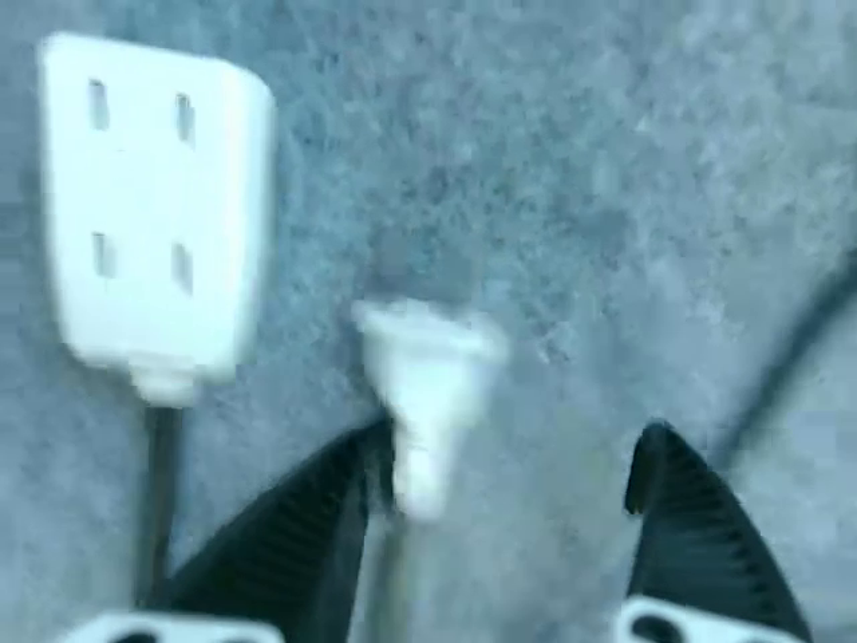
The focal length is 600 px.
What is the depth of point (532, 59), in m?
0.10
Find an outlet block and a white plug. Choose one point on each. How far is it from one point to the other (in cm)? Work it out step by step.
Outlet block: at (154, 216), depth ~ 8.5 cm
White plug: at (426, 382), depth ~ 10.9 cm
Difference in the image plane ~ 4.5 cm
Depth difference = 10.9 - 8.5 = 2.4 cm
Distance = sqrt(difference in the image plane**2 + depth difference**2) = sqrt(4.5**2 + 2.4**2) = 5.1 cm
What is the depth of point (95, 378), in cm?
10.9
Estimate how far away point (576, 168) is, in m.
0.10
